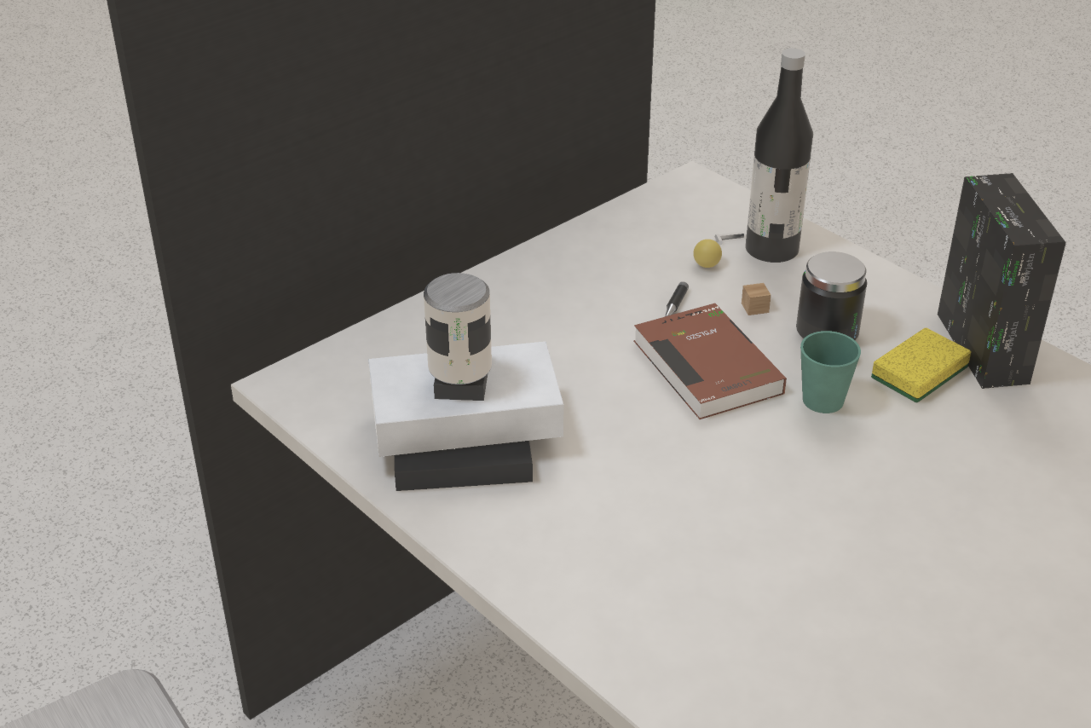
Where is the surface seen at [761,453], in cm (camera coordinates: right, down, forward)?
(25.6, 10.6, 176.0)

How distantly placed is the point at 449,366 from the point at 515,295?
1.180 ft

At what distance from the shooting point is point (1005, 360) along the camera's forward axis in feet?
6.011

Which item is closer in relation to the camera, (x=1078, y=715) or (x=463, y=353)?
(x=1078, y=715)

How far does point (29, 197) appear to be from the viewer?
365.0 cm

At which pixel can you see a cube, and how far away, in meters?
(756, 298), 1.967 meters

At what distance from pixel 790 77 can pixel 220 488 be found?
3.165ft

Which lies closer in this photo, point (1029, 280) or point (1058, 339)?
point (1029, 280)

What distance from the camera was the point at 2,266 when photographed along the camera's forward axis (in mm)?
3409

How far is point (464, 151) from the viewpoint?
2109mm

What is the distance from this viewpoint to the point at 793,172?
1996mm

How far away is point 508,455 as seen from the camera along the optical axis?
1712 millimetres

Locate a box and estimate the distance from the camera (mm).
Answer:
(1000, 279), 1773 mm

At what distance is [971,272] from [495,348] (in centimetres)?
60.5

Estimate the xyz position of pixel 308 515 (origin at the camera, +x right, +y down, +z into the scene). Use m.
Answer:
(-0.359, 0.229, 2.242)

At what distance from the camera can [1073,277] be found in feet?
11.059

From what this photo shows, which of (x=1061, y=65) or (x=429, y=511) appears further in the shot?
(x=1061, y=65)

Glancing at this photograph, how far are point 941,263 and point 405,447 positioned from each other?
2044mm

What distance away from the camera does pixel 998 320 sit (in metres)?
1.791
